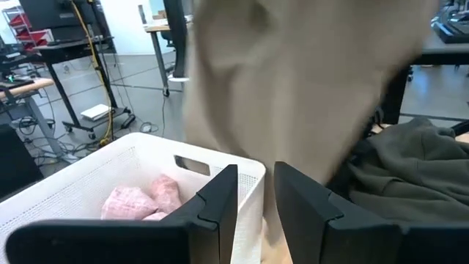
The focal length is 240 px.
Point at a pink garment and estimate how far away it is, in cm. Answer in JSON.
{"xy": [129, 204], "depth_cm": 33.3}
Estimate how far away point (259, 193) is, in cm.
31.9
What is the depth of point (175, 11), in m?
1.749
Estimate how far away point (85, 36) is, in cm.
229.2
